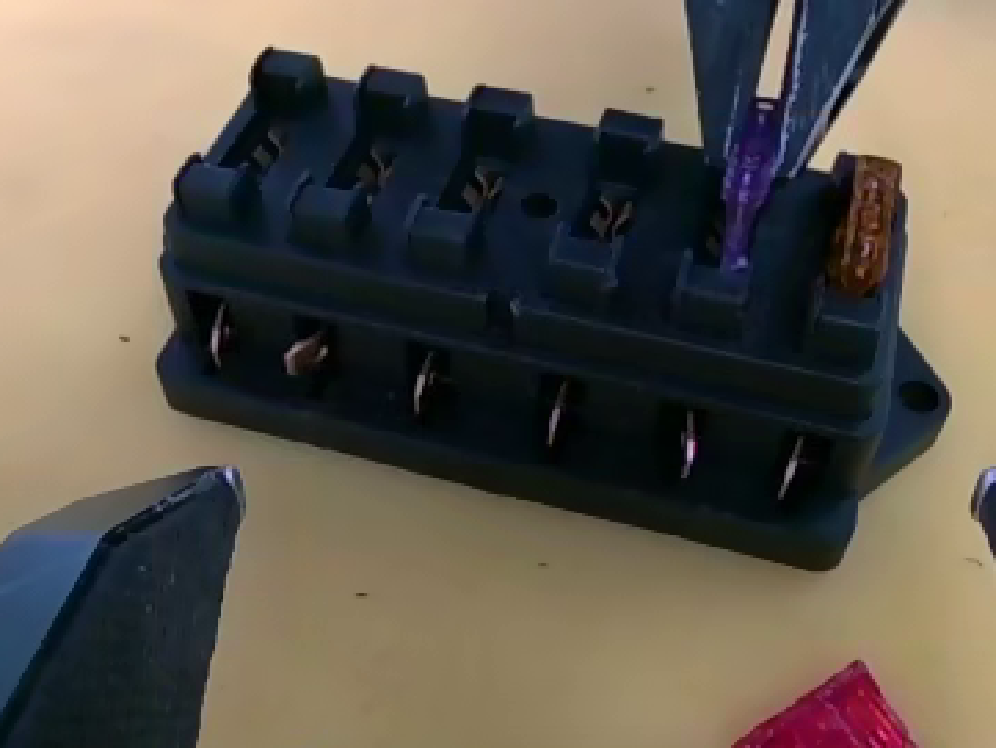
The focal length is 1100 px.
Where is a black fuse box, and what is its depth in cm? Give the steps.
Location: (478, 293)
Edge pixels: (171, 202), (946, 392)
Size in pixels = √((946 - 171)² + (392 - 202)²) = 798 px
Actual size ≈ 10.7 cm
Distance = focal length × actual size / size in pixels = 1100 × 10.7 / 798 = 14.7 cm
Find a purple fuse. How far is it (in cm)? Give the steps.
Location: (746, 183)
Edge pixels: (725, 268), (767, 102)
Size in pixels = √((767 - 725)² + (268 - 102)²) = 171 px
Actual size ≈ 2.0 cm
Distance = focal length × actual size / size in pixels = 1100 × 2.0 / 171 = 12.9 cm
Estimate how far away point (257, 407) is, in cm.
15.2
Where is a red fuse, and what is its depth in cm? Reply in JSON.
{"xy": [840, 743], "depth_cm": 12.4}
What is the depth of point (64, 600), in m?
0.07
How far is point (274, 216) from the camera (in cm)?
14.3
